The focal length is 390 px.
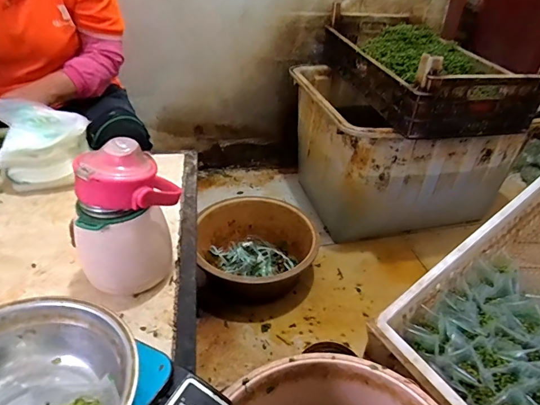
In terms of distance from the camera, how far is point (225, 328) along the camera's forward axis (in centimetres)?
101.5

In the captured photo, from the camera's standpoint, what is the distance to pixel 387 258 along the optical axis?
1255 millimetres

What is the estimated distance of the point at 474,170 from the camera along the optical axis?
3.970ft

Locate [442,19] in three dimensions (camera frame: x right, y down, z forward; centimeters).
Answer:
(65.2, -69.0, 145.6)

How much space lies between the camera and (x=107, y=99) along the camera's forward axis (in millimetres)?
1093

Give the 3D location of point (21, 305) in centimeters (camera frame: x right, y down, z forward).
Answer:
(-23.3, 9.7, 38.0)

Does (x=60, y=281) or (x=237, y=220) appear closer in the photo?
(x=60, y=281)

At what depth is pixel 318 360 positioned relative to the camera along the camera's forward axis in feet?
1.93

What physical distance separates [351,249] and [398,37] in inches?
26.20

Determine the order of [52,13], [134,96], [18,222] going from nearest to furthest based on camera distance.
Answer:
[18,222], [52,13], [134,96]

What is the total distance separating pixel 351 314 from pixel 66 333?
815 millimetres

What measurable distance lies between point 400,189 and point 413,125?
281 millimetres

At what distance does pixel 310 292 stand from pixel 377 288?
20.5 cm

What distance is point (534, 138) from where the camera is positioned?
1787 millimetres

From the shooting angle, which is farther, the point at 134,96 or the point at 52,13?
the point at 134,96

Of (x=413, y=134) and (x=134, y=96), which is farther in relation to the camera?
(x=134, y=96)

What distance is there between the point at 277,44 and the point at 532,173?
4.265 ft

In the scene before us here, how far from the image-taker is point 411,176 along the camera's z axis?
1.14 meters

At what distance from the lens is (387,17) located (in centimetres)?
142.6

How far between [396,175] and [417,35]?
16.45 inches

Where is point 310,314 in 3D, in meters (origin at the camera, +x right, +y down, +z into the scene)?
(0.114, 0.311, 1.067)

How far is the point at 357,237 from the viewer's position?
134.4 centimetres

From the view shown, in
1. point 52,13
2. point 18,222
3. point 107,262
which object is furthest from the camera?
point 52,13
